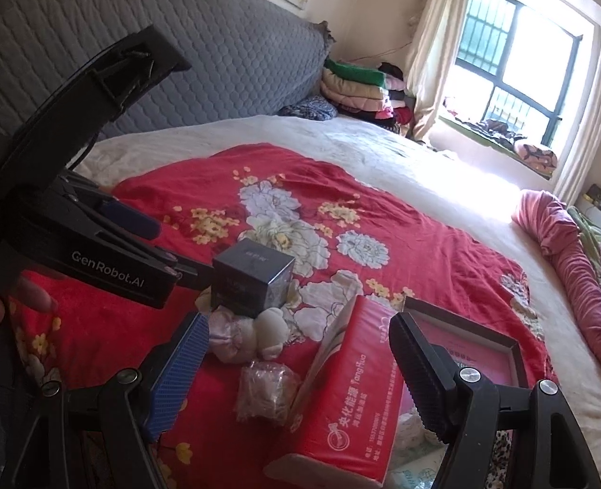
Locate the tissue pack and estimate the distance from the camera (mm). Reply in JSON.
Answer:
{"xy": [350, 393], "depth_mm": 200}

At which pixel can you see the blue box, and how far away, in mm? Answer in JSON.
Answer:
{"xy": [253, 276], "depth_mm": 316}

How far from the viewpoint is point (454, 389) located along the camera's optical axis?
0.241 feet

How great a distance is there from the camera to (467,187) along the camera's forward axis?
1187 mm

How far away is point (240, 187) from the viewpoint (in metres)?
0.617

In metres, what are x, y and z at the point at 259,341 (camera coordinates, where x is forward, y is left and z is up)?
(0.294, 0.043, -0.101)

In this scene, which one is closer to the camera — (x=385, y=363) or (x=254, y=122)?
(x=385, y=363)

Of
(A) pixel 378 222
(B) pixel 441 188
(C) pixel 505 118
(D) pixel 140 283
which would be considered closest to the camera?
(D) pixel 140 283

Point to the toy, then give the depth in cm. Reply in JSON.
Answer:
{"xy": [260, 331], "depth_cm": 30.0}

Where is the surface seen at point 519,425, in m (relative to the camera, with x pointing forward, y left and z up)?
(0.061, -0.071, -0.060)

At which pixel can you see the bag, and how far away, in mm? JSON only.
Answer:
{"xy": [267, 393], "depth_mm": 237}

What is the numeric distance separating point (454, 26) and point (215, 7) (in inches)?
93.37

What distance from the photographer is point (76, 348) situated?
0.767 feet

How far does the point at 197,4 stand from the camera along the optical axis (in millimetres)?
700

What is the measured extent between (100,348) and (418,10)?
330.3 cm

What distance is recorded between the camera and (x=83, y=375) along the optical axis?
0.218m

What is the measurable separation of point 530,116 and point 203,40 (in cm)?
377.3

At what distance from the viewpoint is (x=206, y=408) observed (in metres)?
0.236

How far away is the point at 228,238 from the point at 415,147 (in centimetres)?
149.2

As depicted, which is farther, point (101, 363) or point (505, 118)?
point (505, 118)

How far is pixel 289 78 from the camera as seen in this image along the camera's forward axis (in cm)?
142.7
